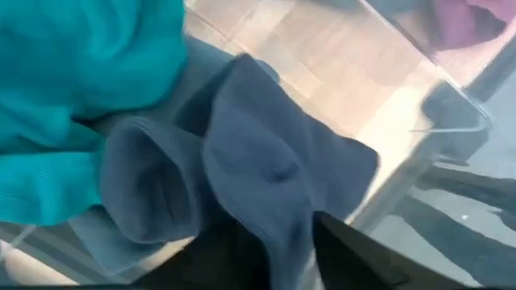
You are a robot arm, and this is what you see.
Report the horizontal and vertical correction that brings the gripper in line with the teal cloth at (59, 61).
Answer:
left by 2.8 inches and up by 2.2 inches
What advance is still needed to bring the fingertips level with the teal cloth?
Answer:
0.3 inches
